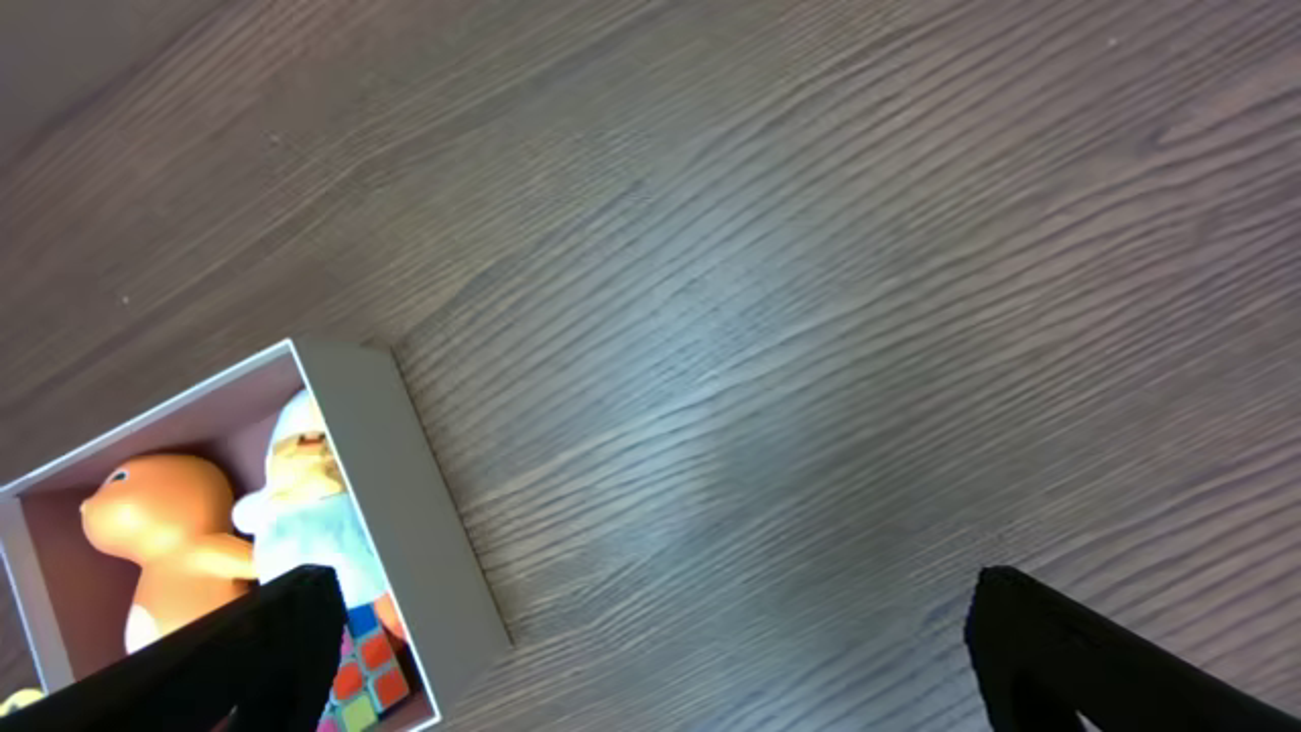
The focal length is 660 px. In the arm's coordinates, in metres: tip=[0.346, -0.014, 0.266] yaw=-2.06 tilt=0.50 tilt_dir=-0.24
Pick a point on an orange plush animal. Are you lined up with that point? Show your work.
Orange plush animal: pixel (155, 515)
Going straight down, the gripper lands at: (714, 453)
Error right in the picture ≈ -0.305 m
Error up in the picture ≈ -0.036 m
Picture right, in the arm's axes = (cos(yaw), sin(yaw)) = (cos(-2.06), sin(-2.06)) = (-0.470, -0.883)
Picture up, in the arm's axes = (-sin(yaw), cos(yaw)) = (0.883, -0.470)
Move = error right · picture right + error up · picture up = -0.305 · (-0.470, -0.883) + (-0.036) · (0.883, -0.470) = (0.112, 0.286) m
New position = tip + move = (0.346, -0.014) + (0.112, 0.286) = (0.458, 0.272) m
Length of the move = √(0.112² + 0.286²) = 0.307 m
Lined up (within 0.02 m)? 0.307 ≥ 0.02, so no
